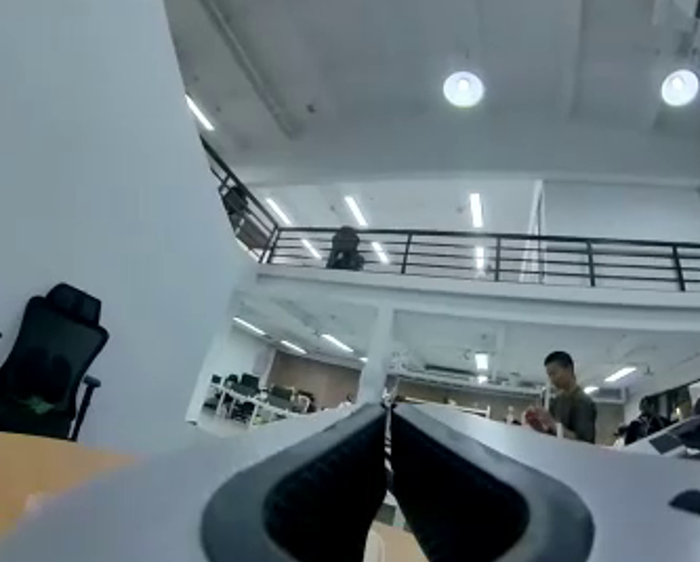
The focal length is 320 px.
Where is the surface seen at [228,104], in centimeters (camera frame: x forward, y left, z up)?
(478.8, 213.0, 293.2)

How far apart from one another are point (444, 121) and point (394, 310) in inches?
115.23

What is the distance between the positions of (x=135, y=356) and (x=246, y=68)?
4.187 m

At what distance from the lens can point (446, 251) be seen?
4.671 meters

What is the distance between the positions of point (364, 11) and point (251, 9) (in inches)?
61.68

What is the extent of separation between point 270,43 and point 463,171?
10.904 feet

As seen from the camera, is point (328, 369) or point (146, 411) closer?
point (146, 411)

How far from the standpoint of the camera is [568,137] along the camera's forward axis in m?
3.627

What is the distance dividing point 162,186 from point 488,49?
12.700ft

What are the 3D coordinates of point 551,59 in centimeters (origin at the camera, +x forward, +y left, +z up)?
(291.5, -247.1, 274.9)

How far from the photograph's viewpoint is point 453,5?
2.733 m

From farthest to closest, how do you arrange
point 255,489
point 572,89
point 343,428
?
point 572,89
point 343,428
point 255,489

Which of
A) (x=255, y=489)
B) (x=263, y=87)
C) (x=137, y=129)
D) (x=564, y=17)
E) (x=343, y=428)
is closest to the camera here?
(x=255, y=489)

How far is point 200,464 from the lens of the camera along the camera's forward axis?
0.227ft

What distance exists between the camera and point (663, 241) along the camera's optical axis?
3.267m

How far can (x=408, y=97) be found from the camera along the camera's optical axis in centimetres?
401.5

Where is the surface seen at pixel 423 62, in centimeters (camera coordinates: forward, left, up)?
(348.5, -90.5, 284.9)

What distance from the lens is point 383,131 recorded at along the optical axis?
15.120 feet

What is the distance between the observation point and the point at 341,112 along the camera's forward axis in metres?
4.538

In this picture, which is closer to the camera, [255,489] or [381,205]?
[255,489]

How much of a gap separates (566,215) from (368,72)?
349.9 centimetres

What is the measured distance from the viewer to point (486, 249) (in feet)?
14.509

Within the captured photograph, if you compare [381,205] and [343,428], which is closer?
[343,428]
